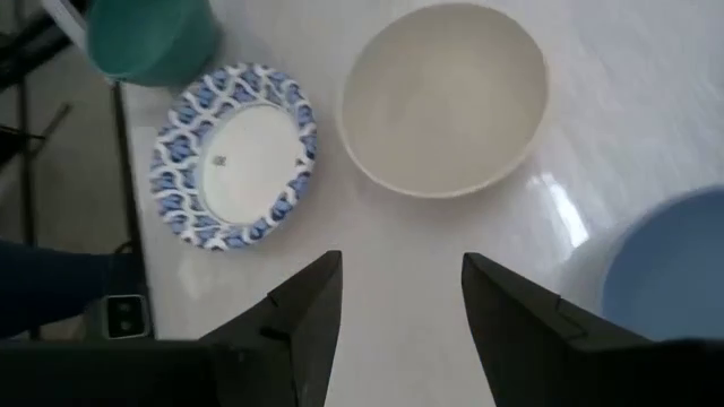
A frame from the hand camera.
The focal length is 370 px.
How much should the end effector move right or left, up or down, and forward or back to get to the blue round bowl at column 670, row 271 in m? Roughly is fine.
Right by 0.19 meters, down by 0.07 meters, forward by 0.11 meters.
